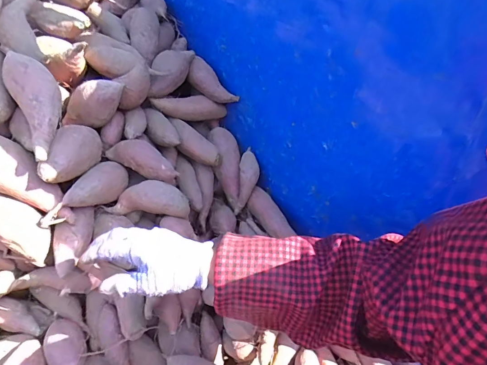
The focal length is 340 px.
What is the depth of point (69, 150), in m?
0.489
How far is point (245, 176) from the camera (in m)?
0.657
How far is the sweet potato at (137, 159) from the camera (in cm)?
58.1
